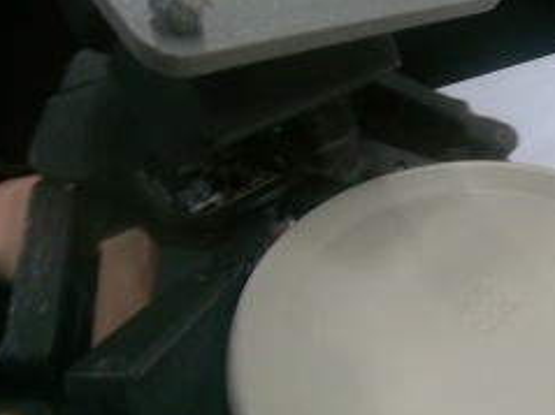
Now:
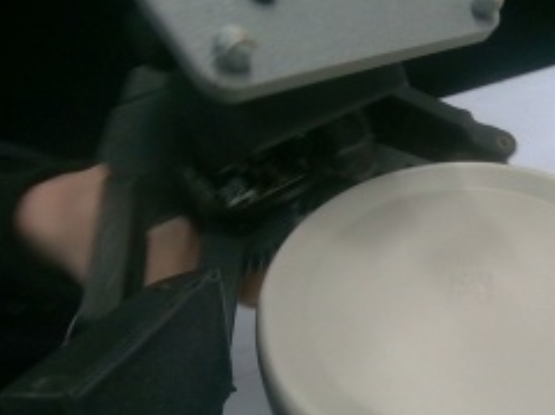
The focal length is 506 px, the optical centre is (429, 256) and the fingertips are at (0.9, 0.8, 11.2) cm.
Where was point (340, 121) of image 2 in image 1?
[320, 112]
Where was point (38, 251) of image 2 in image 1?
out of view
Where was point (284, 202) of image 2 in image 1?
[258, 207]
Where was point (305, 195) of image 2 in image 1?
[282, 199]
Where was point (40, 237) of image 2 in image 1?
out of view
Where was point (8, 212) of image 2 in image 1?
out of view
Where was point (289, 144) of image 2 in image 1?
[261, 139]
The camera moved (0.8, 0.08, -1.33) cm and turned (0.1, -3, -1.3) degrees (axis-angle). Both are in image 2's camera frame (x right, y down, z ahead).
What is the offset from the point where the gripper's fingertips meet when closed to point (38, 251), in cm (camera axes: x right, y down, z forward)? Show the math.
Match in image 1: out of view, so can't triangulate
Depth ≈ 19.2 cm
Right of the camera ≈ -15.0 cm
Down from the camera ≈ -0.2 cm
From the fingertips = (right, down, depth) - fingertips = (-15.0, -0.2, 19.2) - (0.9, 0.8, 11.2) = (-15.9, -1.0, 8.0) cm
Between the fingers? no
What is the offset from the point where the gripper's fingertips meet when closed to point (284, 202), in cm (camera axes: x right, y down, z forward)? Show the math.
Match in image 1: (258, 207)
Lens distortion: small
Without the rotation = (258, 207) rotated by (-0.1, 3, 1.3) degrees = (288, 205)
Shift in x = 288 - 284 = 4 px, too small to triangulate
Depth ≈ 11.9 cm
Right of the camera = (x - centre x) · depth / focal length = (284 - 429) · 11.9 / 506 = -3.4 cm
Down from the camera = (y - centre y) · depth / focal length = (202 - 256) · 11.9 / 506 = -1.3 cm
From the fingertips = (right, down, depth) - fingertips = (-3.4, -1.3, 11.9) - (0.9, 0.8, 11.2) = (-4.3, -2.1, 0.7) cm
Between the fingers? maybe
